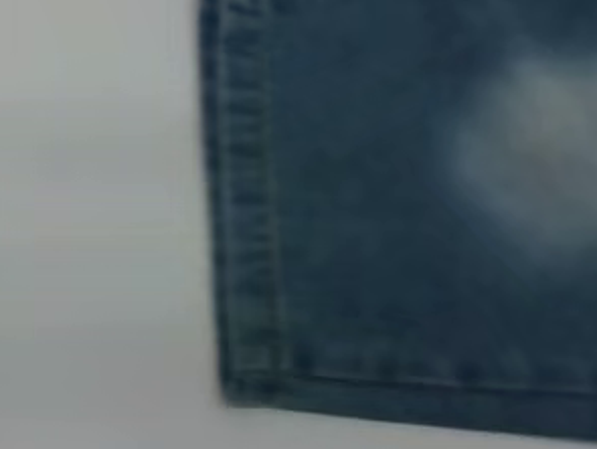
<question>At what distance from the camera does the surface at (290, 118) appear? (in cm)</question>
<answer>43.6 cm</answer>
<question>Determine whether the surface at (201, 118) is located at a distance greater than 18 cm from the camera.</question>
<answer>yes</answer>
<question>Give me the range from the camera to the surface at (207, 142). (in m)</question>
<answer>0.427 m</answer>
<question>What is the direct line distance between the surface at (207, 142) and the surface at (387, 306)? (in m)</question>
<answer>0.086 m</answer>
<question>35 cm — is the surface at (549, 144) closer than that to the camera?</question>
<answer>no</answer>
